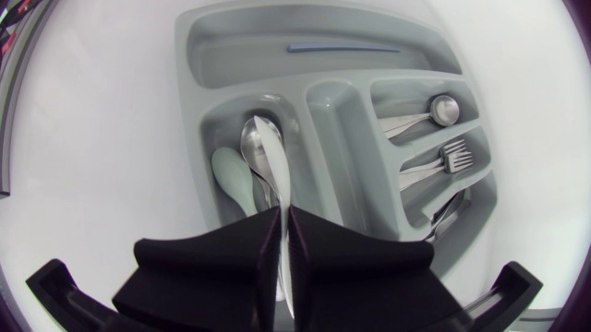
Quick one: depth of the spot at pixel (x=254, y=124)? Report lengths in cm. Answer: Approximately 12.4 centimeters.
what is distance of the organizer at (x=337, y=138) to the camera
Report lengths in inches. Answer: The camera is 6.2 inches from the organizer at (x=337, y=138).
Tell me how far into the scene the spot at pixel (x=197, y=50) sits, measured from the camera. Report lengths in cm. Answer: About 14.7 centimeters.
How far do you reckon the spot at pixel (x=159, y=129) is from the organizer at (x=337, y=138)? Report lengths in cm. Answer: The distance is about 13.5 centimeters.
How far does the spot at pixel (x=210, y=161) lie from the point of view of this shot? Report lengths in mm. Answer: 121 millimeters or so.
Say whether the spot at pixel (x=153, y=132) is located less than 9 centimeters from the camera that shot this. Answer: no
